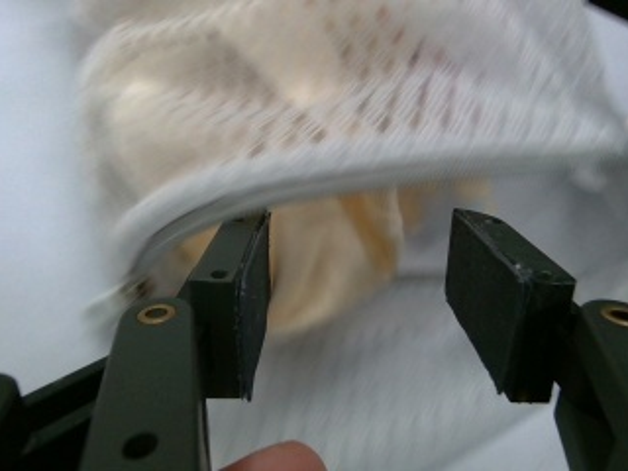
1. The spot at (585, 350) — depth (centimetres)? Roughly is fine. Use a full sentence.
The camera is separated from the spot at (585, 350) by 6 centimetres.
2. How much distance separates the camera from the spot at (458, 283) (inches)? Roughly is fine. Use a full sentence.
From where the picture was taken, the spot at (458, 283) is about 4 inches away.
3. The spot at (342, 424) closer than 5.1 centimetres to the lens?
No.
